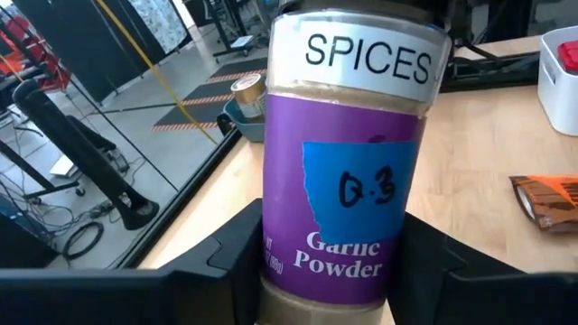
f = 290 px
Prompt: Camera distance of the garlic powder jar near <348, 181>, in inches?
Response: 2.6 inches.

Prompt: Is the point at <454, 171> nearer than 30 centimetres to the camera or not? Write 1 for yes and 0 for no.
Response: 0

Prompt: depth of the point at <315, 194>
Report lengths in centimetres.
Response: 6.9 centimetres.

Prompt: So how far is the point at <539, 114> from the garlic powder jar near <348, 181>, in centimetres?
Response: 46.1 centimetres.

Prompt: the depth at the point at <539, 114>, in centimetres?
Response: 39.0 centimetres.

